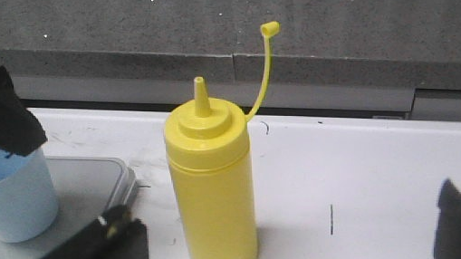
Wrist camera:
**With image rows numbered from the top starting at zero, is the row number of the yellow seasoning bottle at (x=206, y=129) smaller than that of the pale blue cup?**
yes

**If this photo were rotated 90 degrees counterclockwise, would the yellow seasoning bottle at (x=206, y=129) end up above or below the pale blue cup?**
above

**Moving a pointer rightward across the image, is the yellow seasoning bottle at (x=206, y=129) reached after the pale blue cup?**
yes

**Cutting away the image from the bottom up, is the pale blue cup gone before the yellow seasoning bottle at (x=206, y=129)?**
yes

